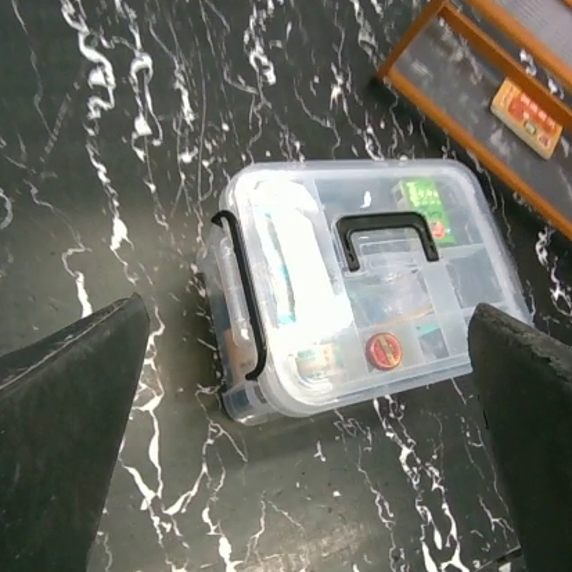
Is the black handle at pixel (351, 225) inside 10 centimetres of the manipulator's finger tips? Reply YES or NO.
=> NO.
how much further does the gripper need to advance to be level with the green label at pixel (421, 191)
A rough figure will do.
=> Approximately 0.22 metres.
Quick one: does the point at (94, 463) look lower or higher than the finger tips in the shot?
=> In the shot, the point at (94, 463) appears lower than the finger tips.
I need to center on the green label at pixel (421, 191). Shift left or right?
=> Right for the green label at pixel (421, 191).
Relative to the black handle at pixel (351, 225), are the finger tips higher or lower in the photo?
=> The finger tips are lower in the photo.
